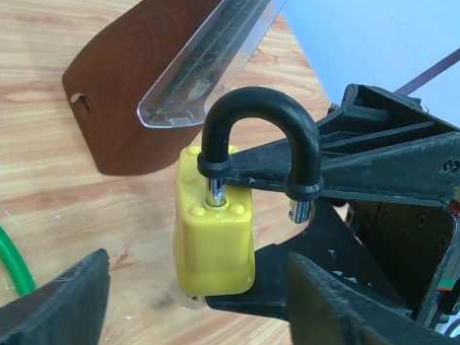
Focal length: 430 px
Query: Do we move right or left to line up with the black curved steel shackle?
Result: Right, no doubt.
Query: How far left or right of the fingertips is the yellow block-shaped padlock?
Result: 0.5 centimetres right to line up with the yellow block-shaped padlock.
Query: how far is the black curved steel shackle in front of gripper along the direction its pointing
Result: Still 0.9 centimetres.
